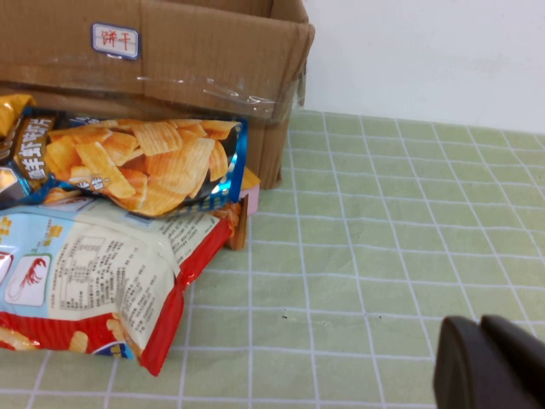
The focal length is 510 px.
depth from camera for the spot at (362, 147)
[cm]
64.6cm
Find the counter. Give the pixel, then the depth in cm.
(383, 256), 49.9cm
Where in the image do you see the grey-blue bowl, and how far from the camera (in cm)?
I don't see any grey-blue bowl in this image.
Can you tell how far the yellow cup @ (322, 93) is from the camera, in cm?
I can't tell, because I don't see any yellow cup.
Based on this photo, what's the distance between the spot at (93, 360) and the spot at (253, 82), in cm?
25.6cm
